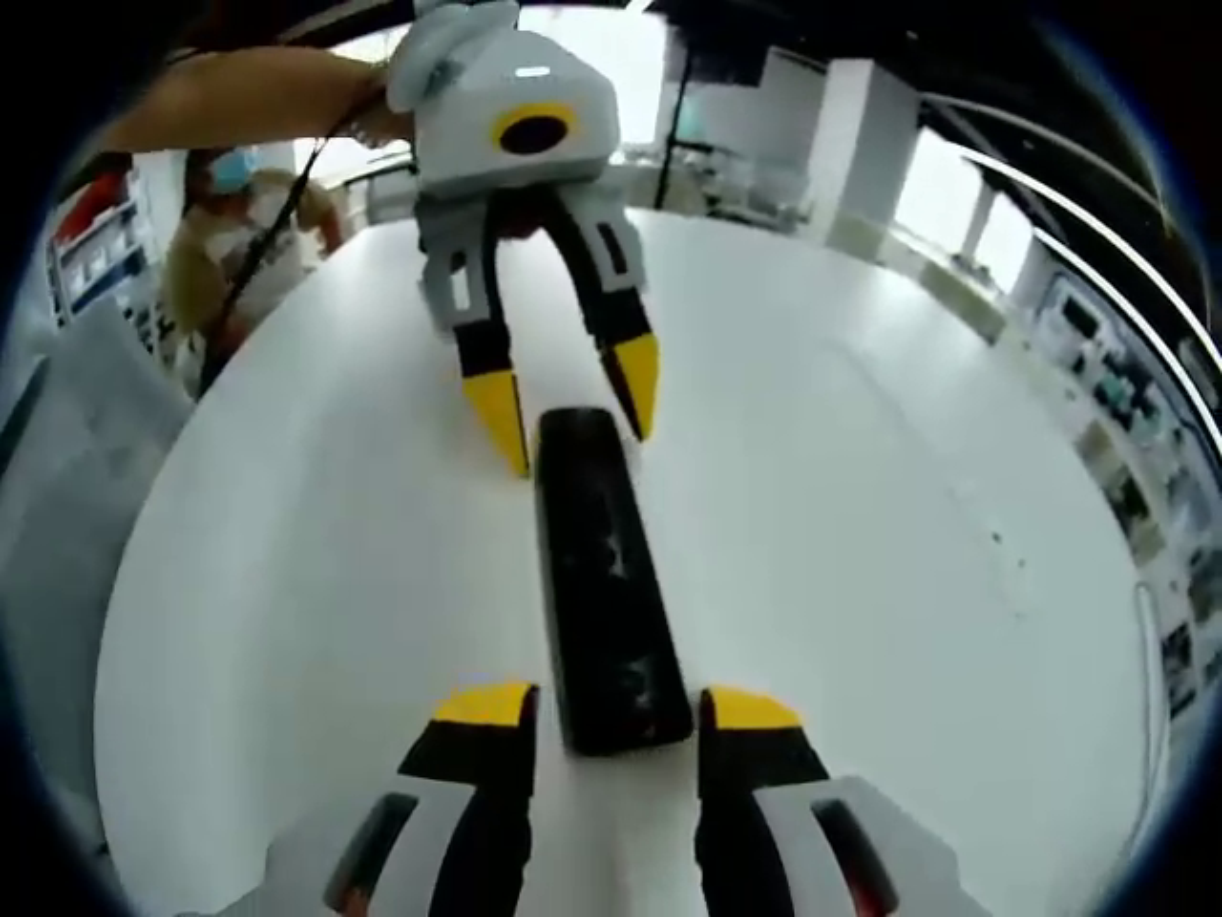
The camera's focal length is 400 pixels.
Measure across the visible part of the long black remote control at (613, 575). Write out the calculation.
Real span ≈ 4.0 cm
Opposite edges: (545, 590), (652, 568)
Span in pixels = √((652 - 545)² + (590 - 568)²) = 109 px
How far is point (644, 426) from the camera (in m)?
0.19
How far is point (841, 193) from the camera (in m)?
2.20
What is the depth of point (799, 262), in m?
0.51
